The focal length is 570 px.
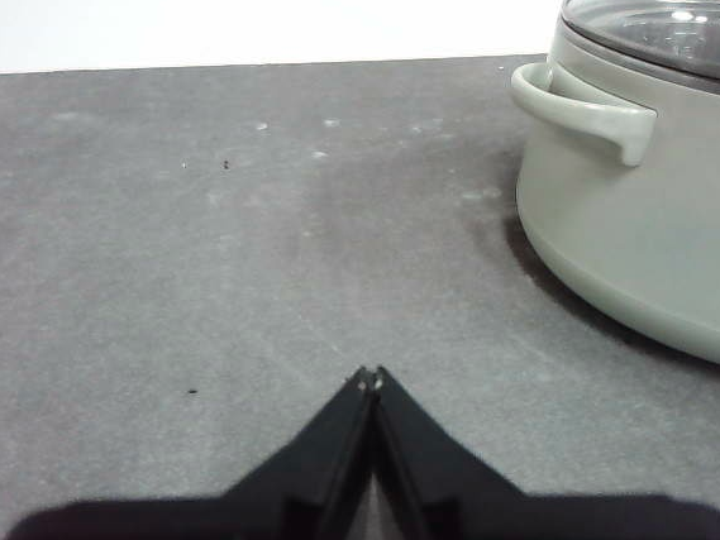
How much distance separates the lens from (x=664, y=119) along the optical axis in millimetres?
227

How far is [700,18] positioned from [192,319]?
14.10 inches

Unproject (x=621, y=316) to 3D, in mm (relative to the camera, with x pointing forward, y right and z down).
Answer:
(283, 129, 23)

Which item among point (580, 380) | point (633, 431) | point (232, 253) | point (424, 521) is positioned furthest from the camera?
point (232, 253)

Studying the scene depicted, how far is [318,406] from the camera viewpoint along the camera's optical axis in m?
0.268

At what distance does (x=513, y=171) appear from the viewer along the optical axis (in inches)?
18.21

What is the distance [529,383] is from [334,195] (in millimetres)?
217

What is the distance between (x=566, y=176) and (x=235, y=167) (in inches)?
11.09

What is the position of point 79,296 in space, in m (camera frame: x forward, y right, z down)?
(0.335, -0.161, 0.015)

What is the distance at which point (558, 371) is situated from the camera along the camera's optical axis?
28.3 centimetres

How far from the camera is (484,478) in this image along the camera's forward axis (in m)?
0.082

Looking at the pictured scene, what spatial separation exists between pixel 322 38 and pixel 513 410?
574mm

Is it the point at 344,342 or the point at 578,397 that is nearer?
the point at 578,397

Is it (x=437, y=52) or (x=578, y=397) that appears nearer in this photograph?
(x=578, y=397)

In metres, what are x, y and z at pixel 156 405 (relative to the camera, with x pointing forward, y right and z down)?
(0.269, -0.094, 0.063)

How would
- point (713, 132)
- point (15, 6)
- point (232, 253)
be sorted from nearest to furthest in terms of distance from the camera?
point (713, 132) → point (232, 253) → point (15, 6)

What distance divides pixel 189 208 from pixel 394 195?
0.493 ft

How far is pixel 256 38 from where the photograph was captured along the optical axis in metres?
0.694

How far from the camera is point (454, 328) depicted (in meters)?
0.310

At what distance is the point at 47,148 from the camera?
50.4cm

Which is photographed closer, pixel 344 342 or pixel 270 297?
pixel 344 342

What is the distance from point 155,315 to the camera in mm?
321

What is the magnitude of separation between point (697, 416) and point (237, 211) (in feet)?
1.004
